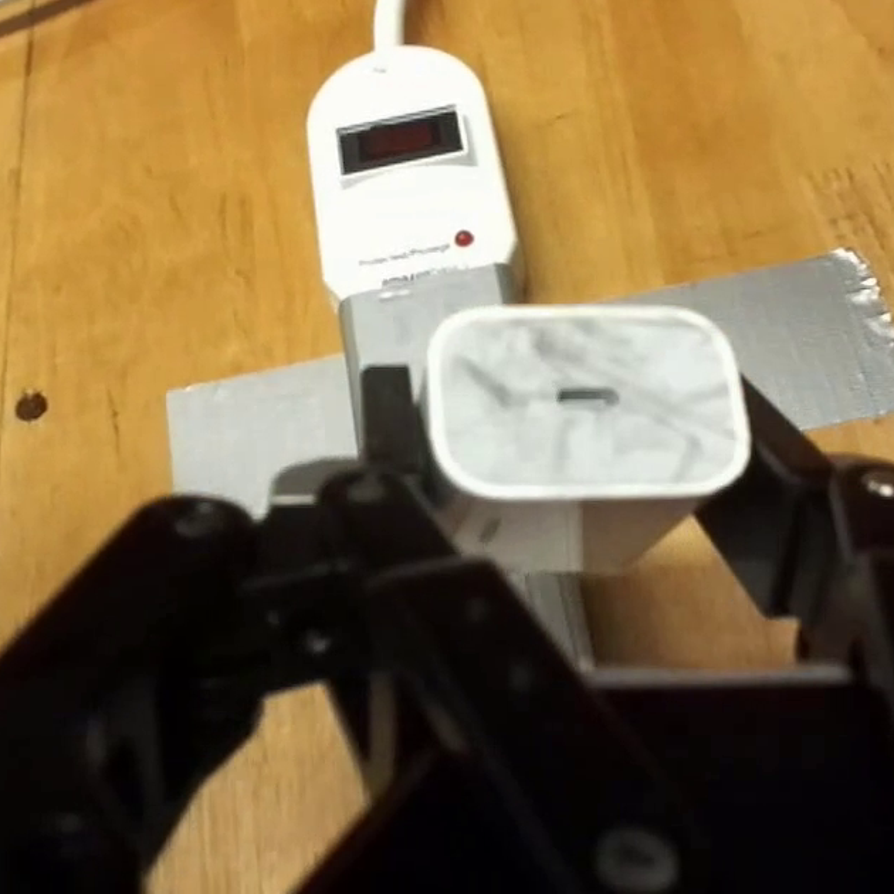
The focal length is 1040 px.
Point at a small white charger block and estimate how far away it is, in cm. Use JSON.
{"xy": [585, 402], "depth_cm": 14.2}
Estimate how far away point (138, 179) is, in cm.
32.9
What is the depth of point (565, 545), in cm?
15.3
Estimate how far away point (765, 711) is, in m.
0.089
